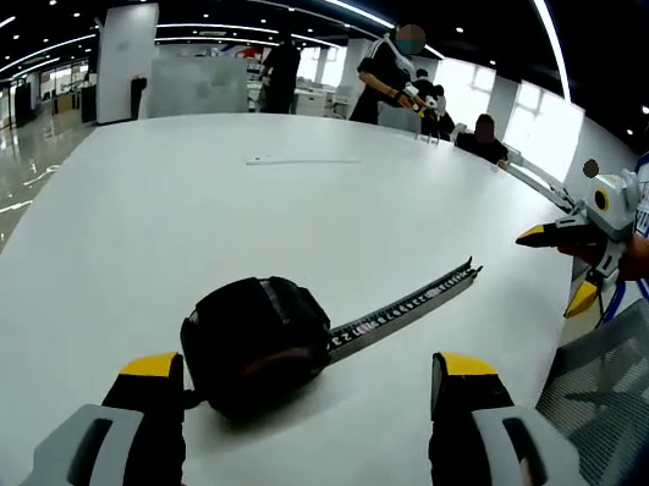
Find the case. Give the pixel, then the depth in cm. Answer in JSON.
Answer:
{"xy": [257, 346], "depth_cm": 10.6}

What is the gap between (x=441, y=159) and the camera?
99.3 centimetres

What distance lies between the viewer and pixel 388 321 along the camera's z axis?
0.22 meters

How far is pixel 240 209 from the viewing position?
1.113 feet

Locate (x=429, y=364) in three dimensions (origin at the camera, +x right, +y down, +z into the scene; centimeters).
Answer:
(9.3, 10.8, 19.8)

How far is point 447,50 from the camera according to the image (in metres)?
4.04

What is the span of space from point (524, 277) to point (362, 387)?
371 millimetres

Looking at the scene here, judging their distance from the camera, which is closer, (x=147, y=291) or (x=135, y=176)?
(x=147, y=291)

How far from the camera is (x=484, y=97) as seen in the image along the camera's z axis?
13.368 ft

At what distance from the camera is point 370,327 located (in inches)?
8.35

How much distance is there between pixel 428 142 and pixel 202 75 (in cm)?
120.7

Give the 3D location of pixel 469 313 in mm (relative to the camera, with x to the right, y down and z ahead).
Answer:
(170, 83, 261)

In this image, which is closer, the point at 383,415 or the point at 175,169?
the point at 383,415

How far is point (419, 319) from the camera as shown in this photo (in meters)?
0.24

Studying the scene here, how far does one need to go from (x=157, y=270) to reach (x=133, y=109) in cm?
446.6

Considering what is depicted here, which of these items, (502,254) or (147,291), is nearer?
(147,291)

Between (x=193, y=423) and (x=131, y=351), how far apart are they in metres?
0.08

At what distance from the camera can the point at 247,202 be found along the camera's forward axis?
360mm
